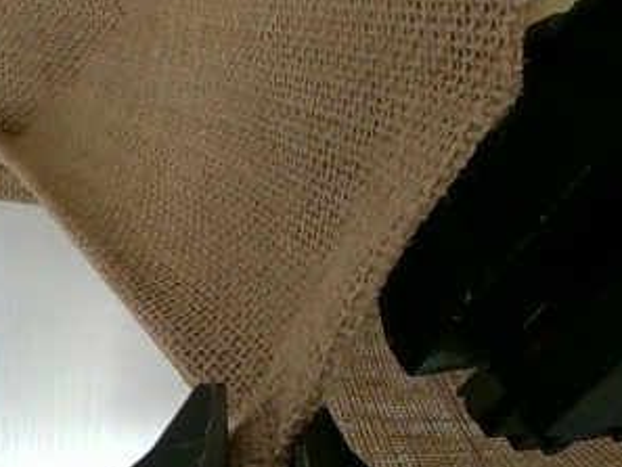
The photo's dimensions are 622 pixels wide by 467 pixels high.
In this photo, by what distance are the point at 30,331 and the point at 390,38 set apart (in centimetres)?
23.0

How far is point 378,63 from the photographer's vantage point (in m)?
0.13

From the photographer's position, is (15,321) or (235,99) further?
(15,321)

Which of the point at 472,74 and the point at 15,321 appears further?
the point at 15,321

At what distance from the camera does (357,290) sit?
11.9 cm

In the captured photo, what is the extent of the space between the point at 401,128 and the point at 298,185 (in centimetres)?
2.8

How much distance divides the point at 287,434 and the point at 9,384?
0.23 metres

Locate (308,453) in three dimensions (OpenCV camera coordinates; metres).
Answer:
(0.000, 0.031, 0.112)

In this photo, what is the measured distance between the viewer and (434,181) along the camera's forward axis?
0.12m

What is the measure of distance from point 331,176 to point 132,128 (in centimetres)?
8.1

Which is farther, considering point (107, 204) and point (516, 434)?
point (107, 204)

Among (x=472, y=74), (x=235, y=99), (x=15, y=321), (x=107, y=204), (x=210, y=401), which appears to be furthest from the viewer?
(x=15, y=321)

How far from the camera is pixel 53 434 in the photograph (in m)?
0.32

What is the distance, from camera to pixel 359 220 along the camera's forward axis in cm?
13.0

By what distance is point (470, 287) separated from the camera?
0.14 metres

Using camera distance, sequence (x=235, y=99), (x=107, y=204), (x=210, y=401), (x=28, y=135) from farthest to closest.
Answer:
(x=28, y=135)
(x=107, y=204)
(x=235, y=99)
(x=210, y=401)

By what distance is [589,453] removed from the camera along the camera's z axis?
0.25 meters

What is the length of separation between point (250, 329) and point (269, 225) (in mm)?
20

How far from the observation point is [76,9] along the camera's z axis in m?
0.29

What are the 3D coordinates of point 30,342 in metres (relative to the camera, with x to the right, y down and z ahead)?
(-0.111, 0.043, 0.313)

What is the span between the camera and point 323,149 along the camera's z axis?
0.468 ft

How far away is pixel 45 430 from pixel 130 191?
16.3cm

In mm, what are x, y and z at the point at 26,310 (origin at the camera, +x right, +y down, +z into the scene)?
(-112, 30, 312)
